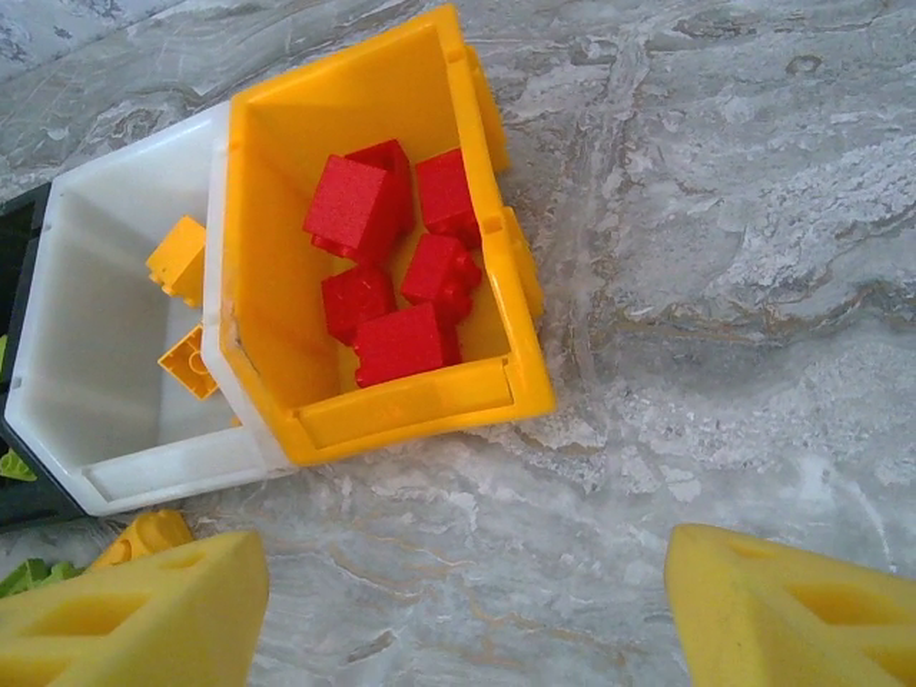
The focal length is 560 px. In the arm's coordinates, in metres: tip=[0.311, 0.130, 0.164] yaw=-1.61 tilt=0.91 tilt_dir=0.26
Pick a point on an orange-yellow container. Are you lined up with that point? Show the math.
Orange-yellow container: pixel (411, 86)
Going straight down, the gripper lands at: (600, 572)
Error right in the image ≈ -0.057 m
Error up in the image ≈ 0.221 m
Image right, in the arm's axes = (cos(yaw), sin(yaw)) = (cos(-1.61), sin(-1.61)) = (-0.039, -0.999)
Image up, in the arm's axes = (-sin(yaw), cos(yaw)) = (0.999, -0.039)
Move = error right × image right + error up × image up = -0.057 × (-0.039, -0.999) + 0.221 × (0.999, -0.039) = (0.223, 0.048) m
Goal = tip + move = (0.311, 0.130) + (0.223, 0.048) = (0.534, 0.178) m
Distance to move = √(0.223² + 0.048²) = 0.228 m
Lined up (within 0.02 m)? 0.228 ≥ 0.02, so no
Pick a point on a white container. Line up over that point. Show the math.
White container: pixel (125, 440)
Going straight down, the gripper lands at: (600, 572)
Error right in the image ≈ -0.239 m
Error up in the image ≈ 0.071 m
Image right, in the arm's axes = (cos(yaw), sin(yaw)) = (cos(-1.61), sin(-1.61)) = (-0.039, -0.999)
Image up, in the arm's axes = (-sin(yaw), cos(yaw)) = (0.999, -0.039)
Move = error right × image right + error up × image up = -0.239 × (-0.039, -0.999) + 0.071 × (0.999, -0.039) = (0.080, 0.236) m
Goal = tip + move = (0.311, 0.130) + (0.080, 0.236) = (0.391, 0.366) m
Distance to move = √(0.080² + 0.236²) = 0.249 m
Already lined up (within 0.02 m)? 0.249 ≥ 0.02, so no
